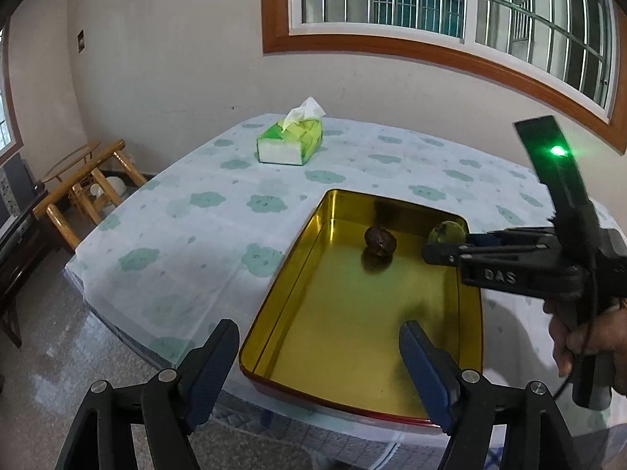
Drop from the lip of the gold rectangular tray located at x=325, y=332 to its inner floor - 4.5cm
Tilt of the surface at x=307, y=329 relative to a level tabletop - 0°
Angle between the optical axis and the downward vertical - 49°
